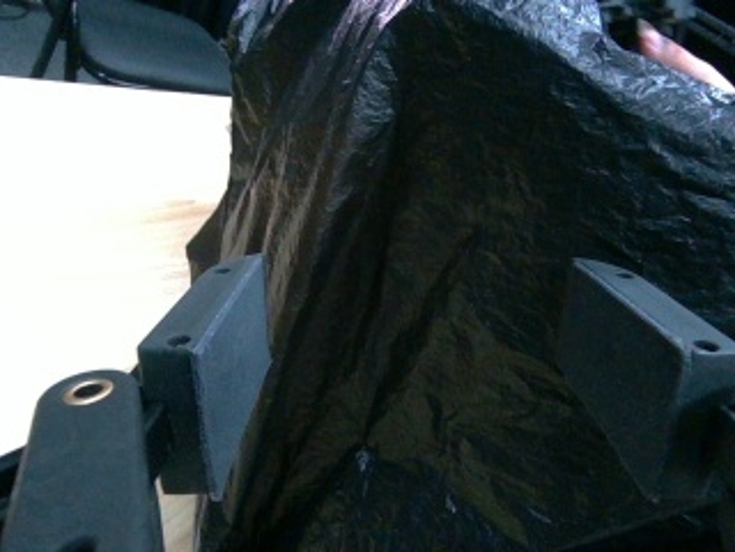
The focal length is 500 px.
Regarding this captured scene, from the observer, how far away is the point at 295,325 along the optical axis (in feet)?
0.508

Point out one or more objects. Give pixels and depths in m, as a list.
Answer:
- bag (527,231): 0.131 m

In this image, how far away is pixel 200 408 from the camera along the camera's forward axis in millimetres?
71

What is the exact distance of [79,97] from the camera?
1.555 feet

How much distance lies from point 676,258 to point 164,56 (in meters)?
1.136

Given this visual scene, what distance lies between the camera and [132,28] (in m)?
1.049

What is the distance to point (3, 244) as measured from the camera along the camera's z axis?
1.024 feet

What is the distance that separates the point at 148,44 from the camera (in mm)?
1034

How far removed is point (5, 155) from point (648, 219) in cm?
43.0

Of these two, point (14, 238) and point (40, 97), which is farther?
point (40, 97)

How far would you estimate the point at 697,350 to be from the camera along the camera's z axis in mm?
68

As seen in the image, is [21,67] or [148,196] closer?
[148,196]

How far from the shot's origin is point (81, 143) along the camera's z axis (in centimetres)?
42.4

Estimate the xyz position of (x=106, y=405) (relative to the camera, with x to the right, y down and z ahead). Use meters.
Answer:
(-0.034, 0.017, 0.064)

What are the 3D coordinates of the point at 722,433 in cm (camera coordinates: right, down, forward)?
(4.9, 2.2, 6.8)

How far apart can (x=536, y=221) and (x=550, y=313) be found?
0.079 feet

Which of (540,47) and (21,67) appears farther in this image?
(21,67)

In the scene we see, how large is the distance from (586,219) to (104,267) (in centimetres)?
32.0
